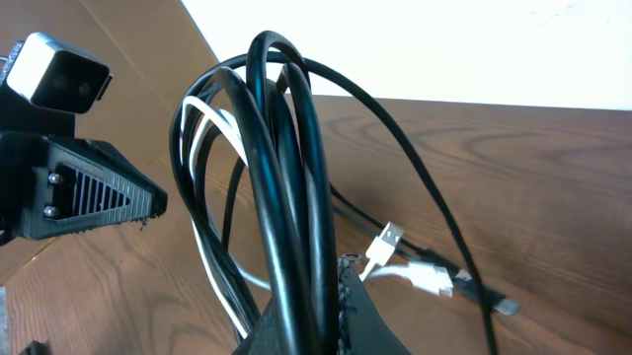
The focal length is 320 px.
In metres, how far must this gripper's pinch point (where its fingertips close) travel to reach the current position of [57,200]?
0.190

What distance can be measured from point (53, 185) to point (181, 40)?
86.8cm

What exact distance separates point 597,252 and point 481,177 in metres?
0.151

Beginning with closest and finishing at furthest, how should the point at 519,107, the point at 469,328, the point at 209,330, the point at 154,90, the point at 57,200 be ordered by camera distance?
1. the point at 57,200
2. the point at 469,328
3. the point at 209,330
4. the point at 519,107
5. the point at 154,90

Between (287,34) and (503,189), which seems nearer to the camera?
(503,189)

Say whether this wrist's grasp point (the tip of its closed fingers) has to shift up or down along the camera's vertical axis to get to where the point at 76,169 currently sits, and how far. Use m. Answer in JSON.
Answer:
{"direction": "up", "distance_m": 0.039}

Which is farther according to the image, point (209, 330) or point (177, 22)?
point (177, 22)

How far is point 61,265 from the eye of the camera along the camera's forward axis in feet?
2.363

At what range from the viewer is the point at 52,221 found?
19.7 cm

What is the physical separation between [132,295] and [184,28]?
74.5 centimetres

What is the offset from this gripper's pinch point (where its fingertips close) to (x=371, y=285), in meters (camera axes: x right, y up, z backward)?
(0.071, -0.097, -0.291)

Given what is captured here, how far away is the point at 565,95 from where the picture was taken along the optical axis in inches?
17.56

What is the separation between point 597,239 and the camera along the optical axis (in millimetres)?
321

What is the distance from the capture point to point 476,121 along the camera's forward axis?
51.1 centimetres

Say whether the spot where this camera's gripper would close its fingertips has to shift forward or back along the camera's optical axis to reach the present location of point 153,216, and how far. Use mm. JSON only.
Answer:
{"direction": "forward", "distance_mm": 116}

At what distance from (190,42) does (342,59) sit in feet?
1.745

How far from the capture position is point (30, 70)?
0.652 feet

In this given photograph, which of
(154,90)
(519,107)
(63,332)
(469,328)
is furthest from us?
(154,90)

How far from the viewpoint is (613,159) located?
373 mm

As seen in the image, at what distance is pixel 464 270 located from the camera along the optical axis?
1.155ft

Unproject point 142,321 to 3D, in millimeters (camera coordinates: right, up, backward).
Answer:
(-265, -228, -494)

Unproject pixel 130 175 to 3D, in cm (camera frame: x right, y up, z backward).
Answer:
(-12.2, 0.1, -21.4)

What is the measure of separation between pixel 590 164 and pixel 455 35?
254 mm

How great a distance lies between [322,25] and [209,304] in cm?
54.8

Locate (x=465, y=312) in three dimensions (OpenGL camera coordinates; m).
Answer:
(0.155, -0.139, -0.323)

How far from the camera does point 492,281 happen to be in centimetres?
33.3

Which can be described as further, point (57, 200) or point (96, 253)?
point (96, 253)
